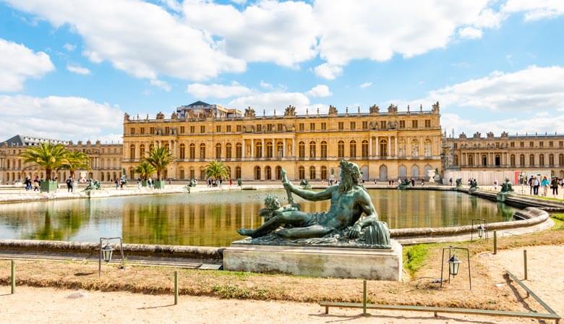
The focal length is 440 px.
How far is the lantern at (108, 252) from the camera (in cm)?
730.5
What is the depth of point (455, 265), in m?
6.260
